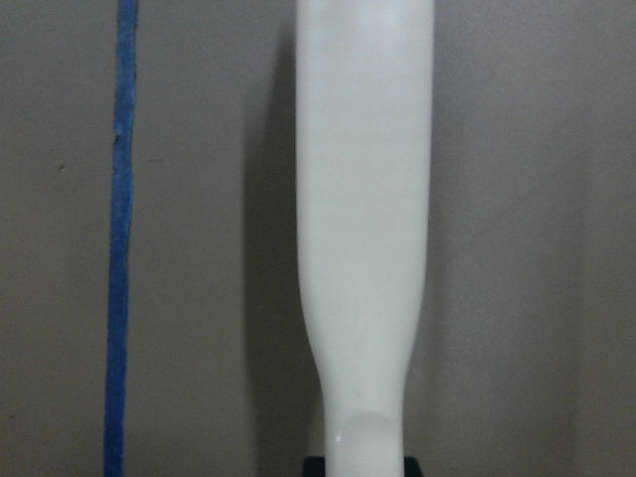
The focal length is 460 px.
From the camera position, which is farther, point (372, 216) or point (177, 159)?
point (177, 159)

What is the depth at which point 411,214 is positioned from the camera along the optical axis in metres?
0.130

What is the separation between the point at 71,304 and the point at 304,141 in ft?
0.527

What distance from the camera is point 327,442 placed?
143mm

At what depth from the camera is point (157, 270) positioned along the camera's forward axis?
221 mm

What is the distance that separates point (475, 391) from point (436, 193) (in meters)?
0.098

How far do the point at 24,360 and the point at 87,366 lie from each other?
0.031 metres

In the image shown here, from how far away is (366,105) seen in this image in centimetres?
12.5

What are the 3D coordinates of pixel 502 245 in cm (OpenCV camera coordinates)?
(8.7, 0.4, 21.8)

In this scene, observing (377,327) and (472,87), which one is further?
(472,87)

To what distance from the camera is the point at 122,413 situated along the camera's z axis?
0.225 meters

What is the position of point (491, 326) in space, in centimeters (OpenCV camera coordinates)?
(8.3, 4.3, 22.1)

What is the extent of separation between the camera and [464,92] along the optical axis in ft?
0.700

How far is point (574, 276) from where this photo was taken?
219 mm

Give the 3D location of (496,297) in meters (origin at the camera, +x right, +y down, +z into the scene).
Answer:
(0.085, 0.029, 0.220)

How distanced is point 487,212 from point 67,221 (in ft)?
0.656

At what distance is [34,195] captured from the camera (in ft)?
0.716

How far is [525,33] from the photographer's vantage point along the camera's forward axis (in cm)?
21.1

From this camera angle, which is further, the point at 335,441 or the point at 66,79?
the point at 66,79

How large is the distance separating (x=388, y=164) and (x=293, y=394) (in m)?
0.139

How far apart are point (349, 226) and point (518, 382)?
0.483 feet
